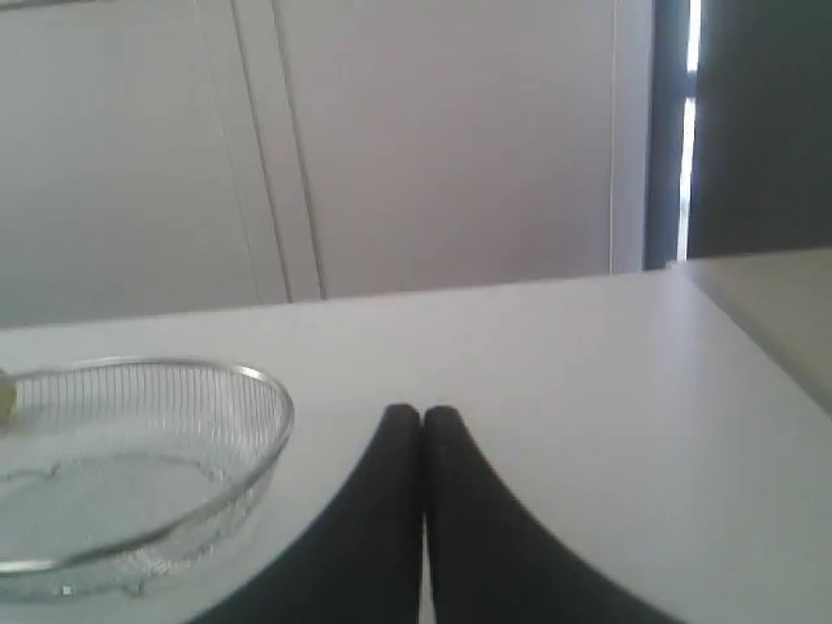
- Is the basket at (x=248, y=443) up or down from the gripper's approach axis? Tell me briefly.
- You'd move down.
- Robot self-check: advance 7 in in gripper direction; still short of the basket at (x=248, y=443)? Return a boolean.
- True
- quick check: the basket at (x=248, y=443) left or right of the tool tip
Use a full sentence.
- To center on the basket at (x=248, y=443), the arm must translate left.
